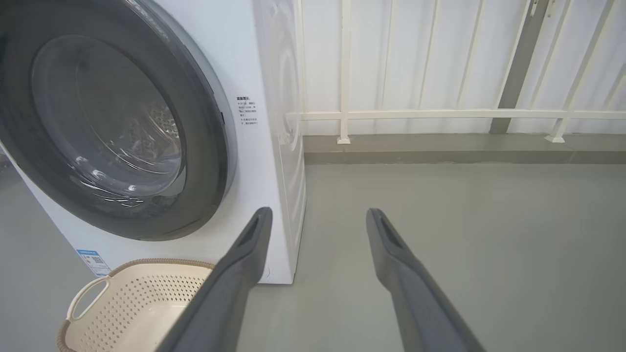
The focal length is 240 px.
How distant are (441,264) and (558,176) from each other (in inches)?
35.76

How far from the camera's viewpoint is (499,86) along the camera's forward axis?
1254 mm

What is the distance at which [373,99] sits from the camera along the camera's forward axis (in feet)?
4.378

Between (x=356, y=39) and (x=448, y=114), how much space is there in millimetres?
618

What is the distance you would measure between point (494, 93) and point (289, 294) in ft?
4.845

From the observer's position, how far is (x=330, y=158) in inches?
51.16

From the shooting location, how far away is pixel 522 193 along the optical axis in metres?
0.986

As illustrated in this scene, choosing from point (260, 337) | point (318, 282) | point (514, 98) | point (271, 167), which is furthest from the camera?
point (514, 98)

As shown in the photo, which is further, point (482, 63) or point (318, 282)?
point (482, 63)

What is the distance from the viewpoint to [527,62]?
119.6 centimetres

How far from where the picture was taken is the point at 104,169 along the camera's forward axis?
52.5cm

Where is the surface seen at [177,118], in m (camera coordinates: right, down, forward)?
(-0.221, -0.127, 0.392)

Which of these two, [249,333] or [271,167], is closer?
[271,167]

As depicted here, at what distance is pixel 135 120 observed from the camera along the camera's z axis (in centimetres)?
45.5

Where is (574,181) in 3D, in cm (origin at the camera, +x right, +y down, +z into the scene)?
(120.7, -6.5, 104.2)

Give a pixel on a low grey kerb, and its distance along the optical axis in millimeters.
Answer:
(440, 156), 1234 millimeters

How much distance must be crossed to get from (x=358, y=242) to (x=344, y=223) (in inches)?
4.38

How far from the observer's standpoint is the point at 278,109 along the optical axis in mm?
472
